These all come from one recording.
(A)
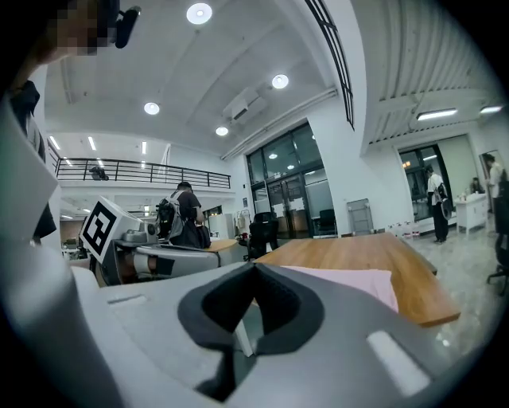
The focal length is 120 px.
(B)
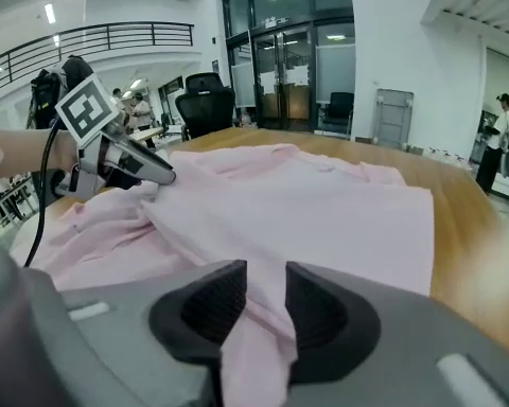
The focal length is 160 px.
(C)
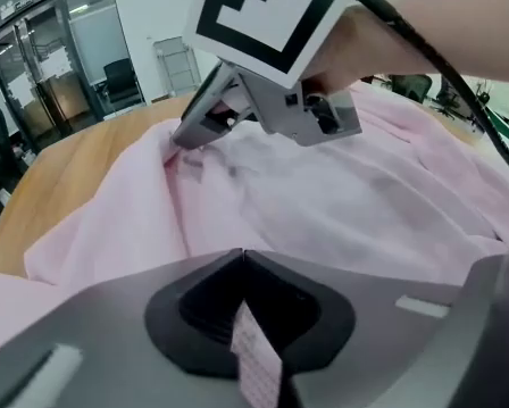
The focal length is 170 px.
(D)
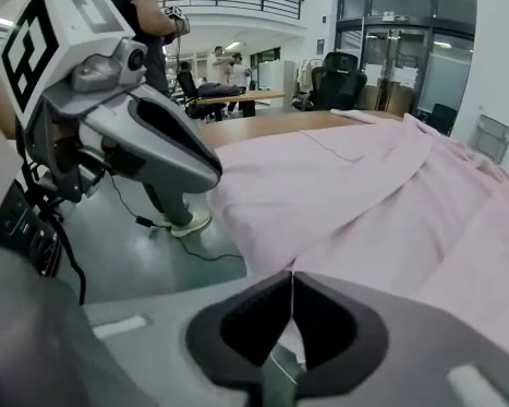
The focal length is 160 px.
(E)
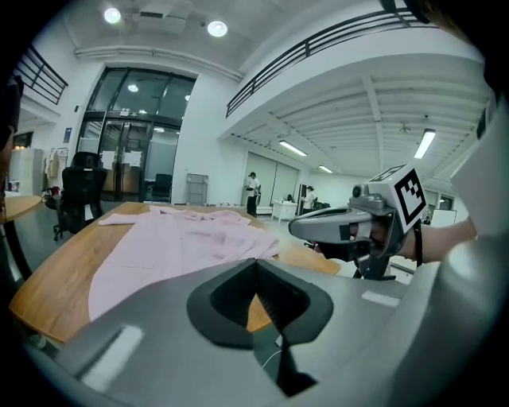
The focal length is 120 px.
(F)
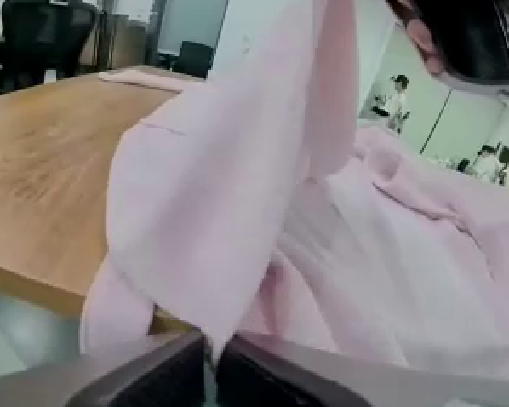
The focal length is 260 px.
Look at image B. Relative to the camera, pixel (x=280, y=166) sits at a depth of 0.34 meters.
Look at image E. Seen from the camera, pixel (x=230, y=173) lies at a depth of 4.14 meters.
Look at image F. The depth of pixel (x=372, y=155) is 0.44 meters.
